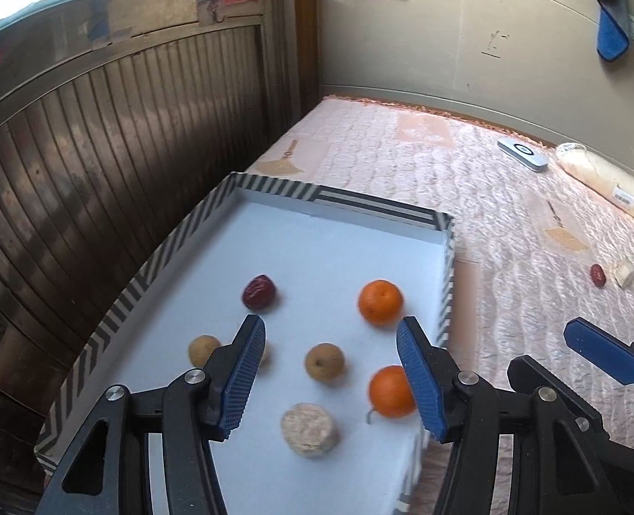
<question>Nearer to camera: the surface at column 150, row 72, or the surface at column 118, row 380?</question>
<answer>surface at column 118, row 380</answer>
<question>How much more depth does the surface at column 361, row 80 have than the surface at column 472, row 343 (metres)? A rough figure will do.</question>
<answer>0.49</answer>
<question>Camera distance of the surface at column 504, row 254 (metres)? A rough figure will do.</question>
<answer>0.24</answer>
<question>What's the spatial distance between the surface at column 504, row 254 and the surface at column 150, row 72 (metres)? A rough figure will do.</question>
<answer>0.46</answer>
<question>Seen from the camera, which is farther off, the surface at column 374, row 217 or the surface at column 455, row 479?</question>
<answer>surface at column 374, row 217</answer>
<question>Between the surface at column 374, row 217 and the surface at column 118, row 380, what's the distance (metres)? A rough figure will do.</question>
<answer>0.26</answer>
